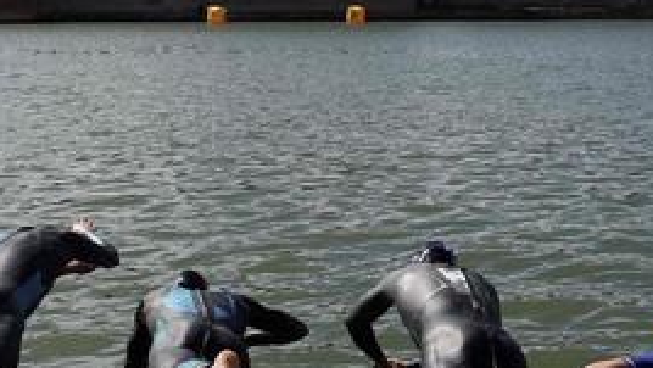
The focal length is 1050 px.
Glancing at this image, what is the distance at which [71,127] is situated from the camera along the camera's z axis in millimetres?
29221

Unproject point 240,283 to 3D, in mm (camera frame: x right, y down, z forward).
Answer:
(-1121, 1293, 13525)

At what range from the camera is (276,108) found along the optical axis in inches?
1358

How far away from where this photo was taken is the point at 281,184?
2056 centimetres

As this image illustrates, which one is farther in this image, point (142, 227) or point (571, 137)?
point (571, 137)

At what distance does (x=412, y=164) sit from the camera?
906 inches

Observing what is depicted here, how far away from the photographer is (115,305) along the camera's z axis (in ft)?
41.8

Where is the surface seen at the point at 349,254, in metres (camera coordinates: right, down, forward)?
(0.33, 1.02, 15.07)

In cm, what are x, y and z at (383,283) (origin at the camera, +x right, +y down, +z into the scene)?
(40, 69, 727)

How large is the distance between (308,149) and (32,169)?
6544 mm

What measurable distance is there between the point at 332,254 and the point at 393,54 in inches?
2019

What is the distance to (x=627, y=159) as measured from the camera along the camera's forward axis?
2382 centimetres

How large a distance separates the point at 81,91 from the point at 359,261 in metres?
28.0

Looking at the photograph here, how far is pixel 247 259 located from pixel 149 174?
24.7 feet

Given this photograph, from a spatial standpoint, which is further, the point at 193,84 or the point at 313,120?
the point at 193,84

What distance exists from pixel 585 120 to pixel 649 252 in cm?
1663

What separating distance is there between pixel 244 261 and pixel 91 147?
39.2 feet

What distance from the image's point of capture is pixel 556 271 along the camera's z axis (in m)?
14.1

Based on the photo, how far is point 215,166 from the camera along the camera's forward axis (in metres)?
22.7

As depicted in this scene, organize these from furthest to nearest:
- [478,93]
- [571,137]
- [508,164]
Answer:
[478,93]
[571,137]
[508,164]

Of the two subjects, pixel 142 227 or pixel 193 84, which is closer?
pixel 142 227

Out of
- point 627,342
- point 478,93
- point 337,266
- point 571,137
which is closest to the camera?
point 627,342

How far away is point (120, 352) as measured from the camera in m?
11.2
